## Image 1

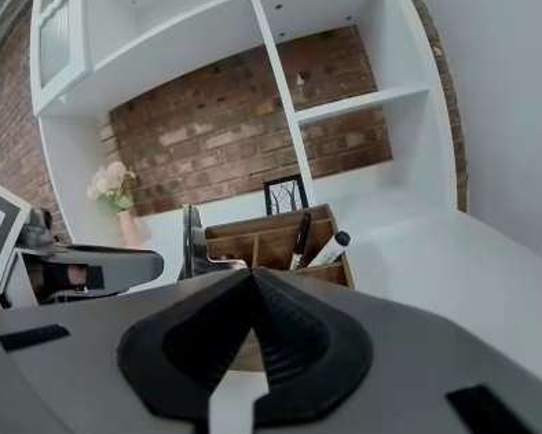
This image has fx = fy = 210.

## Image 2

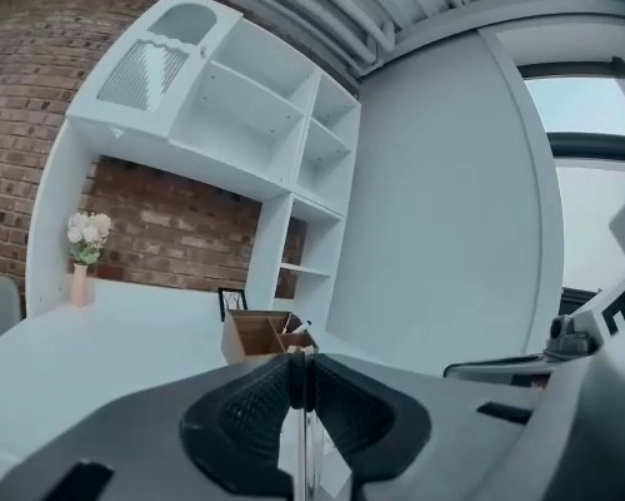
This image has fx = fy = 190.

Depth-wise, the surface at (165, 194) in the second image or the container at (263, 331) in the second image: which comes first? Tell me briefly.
The container at (263, 331) in the second image.
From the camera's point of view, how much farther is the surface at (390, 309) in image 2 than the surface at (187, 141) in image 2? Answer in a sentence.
The gap is 350 mm.
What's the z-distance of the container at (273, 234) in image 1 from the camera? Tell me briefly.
Roughly 262 mm.
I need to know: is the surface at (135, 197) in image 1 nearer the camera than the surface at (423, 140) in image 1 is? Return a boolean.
false
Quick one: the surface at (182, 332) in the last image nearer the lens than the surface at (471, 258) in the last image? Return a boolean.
true
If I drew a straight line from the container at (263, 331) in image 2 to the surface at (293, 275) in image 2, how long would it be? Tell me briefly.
589 mm or so.
